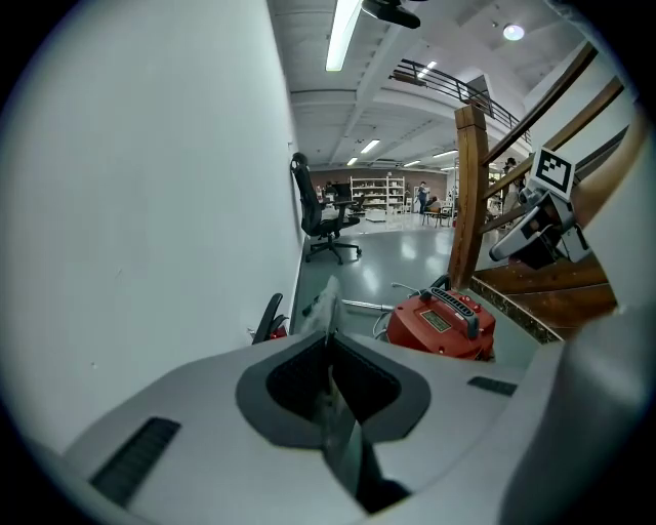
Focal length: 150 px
Question: Is it the spot at pixel <333, 127> or the spot at pixel <226, 143> that's farther from the camera?
Answer: The spot at pixel <333, 127> is the more distant one.

Question: What's the depth to the spot at pixel <327, 231>?
Answer: I'd estimate 5.3 feet.

Question: Measure the spot at pixel <226, 143> to the spot at pixel <327, 231>, straight line.
Answer: Best guess: 4.5 feet.

Question: Check whether the spot at pixel <398, 295> lies at a greater depth than the spot at pixel <300, 282>.
Answer: nope

Question: i need the depth for the spot at pixel <256, 249>
Answer: The camera is 1.5 feet from the spot at pixel <256, 249>.

